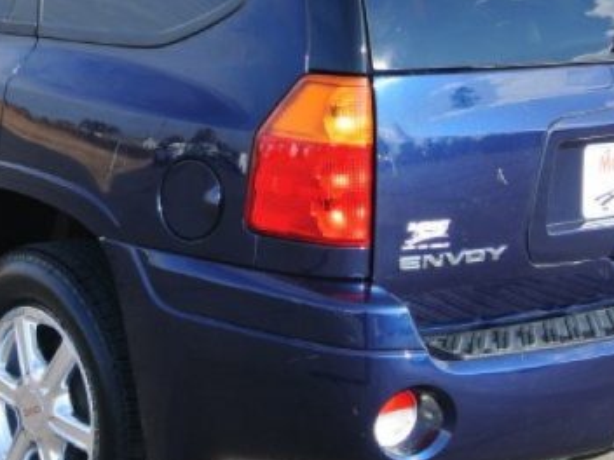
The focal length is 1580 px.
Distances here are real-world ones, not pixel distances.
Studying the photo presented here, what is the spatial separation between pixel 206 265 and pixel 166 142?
31 cm

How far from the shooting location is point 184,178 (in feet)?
11.8

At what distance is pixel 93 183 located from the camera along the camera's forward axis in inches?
150

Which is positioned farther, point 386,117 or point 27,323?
point 27,323

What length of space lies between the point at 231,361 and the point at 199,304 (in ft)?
0.49

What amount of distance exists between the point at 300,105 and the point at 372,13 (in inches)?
10.3

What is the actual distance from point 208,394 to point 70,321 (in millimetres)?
482

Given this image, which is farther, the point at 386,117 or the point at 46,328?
the point at 46,328

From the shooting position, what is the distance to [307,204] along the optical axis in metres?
3.44

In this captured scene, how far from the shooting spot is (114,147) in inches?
147

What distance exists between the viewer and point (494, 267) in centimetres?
365

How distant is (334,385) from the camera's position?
11.3 feet

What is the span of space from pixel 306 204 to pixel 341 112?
21 cm

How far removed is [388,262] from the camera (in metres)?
3.48

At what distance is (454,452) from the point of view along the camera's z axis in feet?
11.7

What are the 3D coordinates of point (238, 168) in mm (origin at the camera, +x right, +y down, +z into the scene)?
(-153, -137, 3493)

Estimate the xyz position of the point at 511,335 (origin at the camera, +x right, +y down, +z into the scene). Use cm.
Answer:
(47, 24, 367)

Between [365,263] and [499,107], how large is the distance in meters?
0.49

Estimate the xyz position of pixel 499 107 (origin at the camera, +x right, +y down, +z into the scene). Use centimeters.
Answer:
(43, -28, 359)

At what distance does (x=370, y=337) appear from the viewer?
3.42 meters
